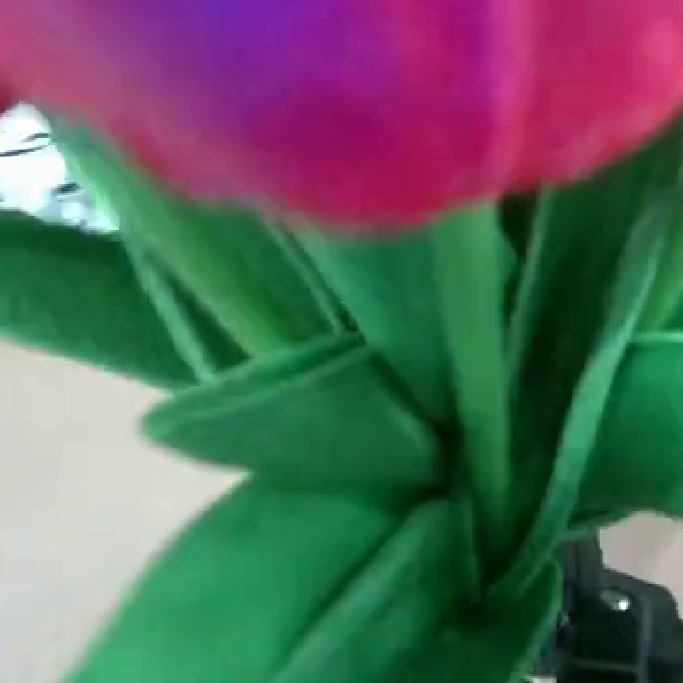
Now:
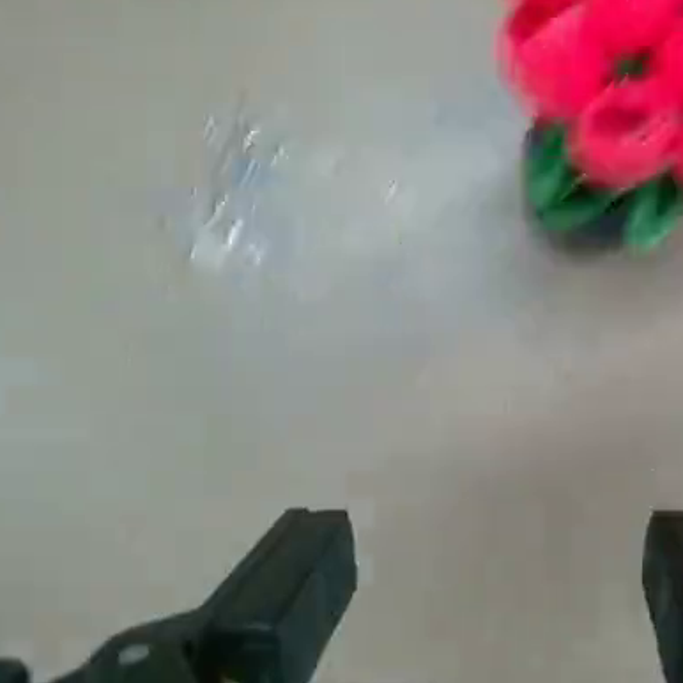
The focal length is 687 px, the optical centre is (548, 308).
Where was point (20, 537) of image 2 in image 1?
out of view
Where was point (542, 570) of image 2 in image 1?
out of view
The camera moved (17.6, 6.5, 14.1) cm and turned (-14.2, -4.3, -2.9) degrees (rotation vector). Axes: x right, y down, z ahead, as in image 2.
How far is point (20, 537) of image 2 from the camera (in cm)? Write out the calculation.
Match in image 1: out of view, so can't triangulate
Estimated depth ~ 53.0 cm
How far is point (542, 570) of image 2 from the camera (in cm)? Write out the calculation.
Match in image 1: out of view, so can't triangulate
Estimated depth ~ 55.4 cm
